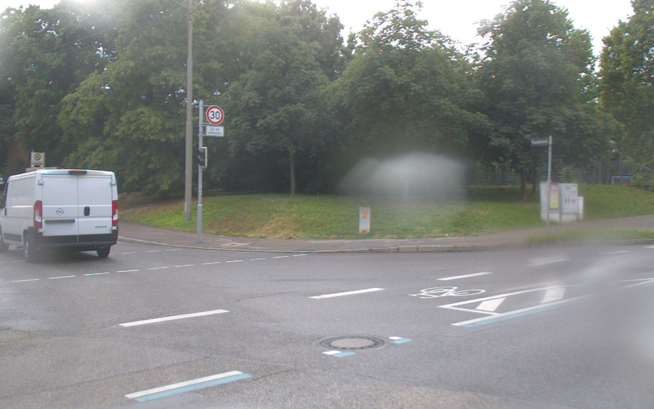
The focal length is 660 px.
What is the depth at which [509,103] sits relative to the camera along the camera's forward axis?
27533mm

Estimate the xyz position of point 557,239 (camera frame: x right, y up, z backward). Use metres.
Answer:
(6.44, -0.95, -18.21)

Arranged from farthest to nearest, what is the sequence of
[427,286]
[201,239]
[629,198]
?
1. [629,198]
2. [201,239]
3. [427,286]

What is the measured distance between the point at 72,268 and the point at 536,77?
20.6m

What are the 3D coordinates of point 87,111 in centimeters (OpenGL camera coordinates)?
(-1222, 450, -3406)

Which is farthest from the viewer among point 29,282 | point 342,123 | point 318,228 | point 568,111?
point 342,123

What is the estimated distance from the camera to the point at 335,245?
1982 cm

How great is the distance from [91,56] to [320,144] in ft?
60.3

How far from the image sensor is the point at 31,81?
42.8 m

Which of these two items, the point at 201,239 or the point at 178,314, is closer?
the point at 178,314

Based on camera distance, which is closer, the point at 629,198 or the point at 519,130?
the point at 519,130

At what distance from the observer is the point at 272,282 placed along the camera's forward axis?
1206 cm

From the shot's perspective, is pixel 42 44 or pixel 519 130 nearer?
pixel 519 130

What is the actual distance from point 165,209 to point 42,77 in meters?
14.8

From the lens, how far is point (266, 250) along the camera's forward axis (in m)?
19.2

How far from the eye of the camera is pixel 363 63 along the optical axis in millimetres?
25838

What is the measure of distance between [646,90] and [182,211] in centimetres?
2676

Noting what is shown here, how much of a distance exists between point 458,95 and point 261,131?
28.2ft

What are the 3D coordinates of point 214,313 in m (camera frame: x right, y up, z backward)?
(-1.49, -1.37, -8.83)

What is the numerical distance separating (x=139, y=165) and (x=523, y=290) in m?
28.7

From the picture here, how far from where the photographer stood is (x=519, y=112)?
2713 centimetres

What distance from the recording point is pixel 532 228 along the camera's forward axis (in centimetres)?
2273

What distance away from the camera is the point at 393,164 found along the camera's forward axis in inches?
1542
